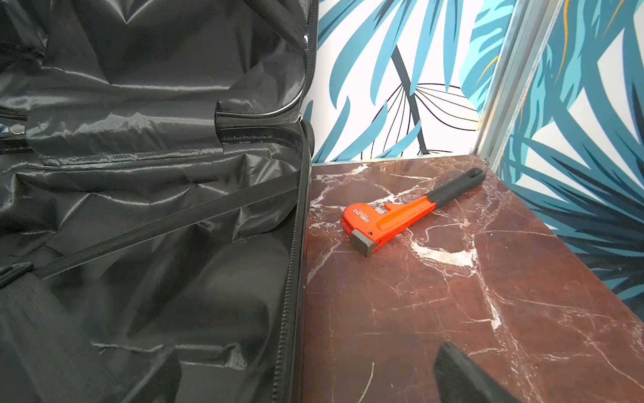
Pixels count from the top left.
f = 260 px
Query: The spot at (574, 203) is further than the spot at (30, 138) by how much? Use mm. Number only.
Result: 56
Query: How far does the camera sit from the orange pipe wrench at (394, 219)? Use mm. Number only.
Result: 308
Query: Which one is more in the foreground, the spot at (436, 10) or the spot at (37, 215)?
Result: spot at (37, 215)
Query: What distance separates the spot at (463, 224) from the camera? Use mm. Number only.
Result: 320
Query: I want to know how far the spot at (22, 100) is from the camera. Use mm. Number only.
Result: 293
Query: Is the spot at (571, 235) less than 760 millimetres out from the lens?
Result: Yes.
